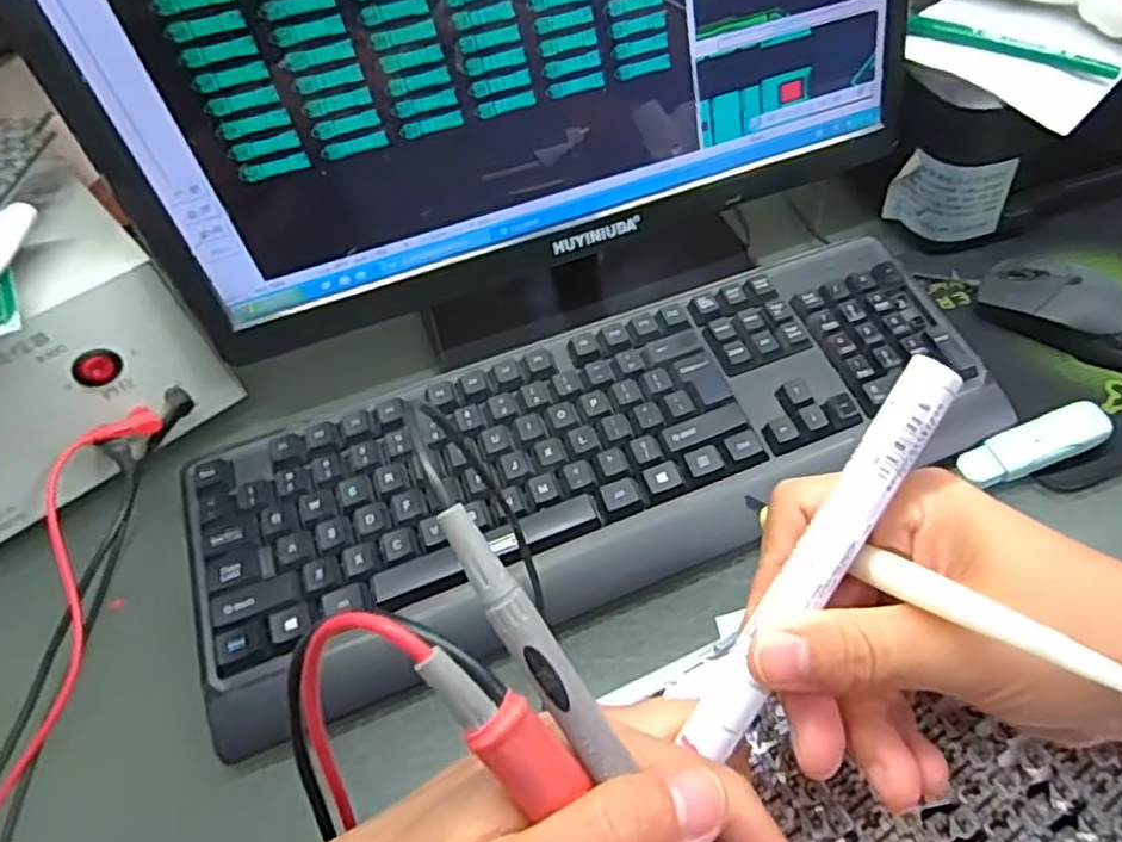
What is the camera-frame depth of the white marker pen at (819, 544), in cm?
20.8
